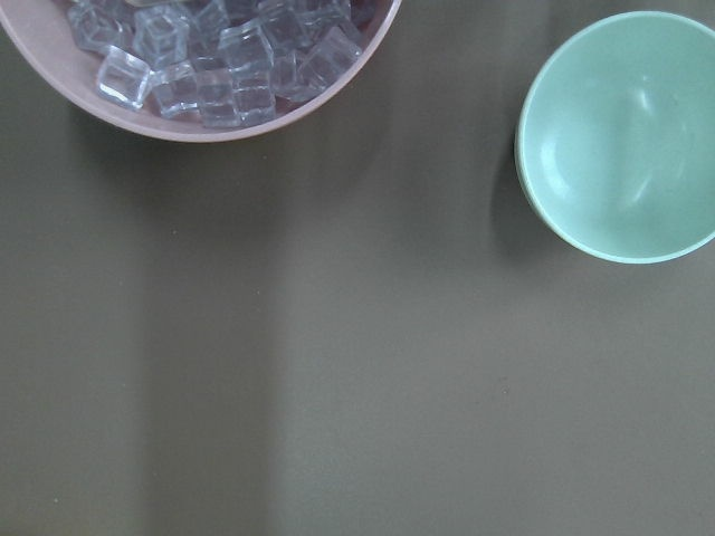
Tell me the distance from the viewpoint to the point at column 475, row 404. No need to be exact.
35cm
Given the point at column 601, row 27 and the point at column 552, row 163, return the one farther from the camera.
the point at column 552, row 163
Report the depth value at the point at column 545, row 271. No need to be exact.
35cm
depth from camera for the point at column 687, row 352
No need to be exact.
35cm
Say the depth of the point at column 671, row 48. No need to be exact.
29cm
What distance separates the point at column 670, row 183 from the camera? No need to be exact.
32cm
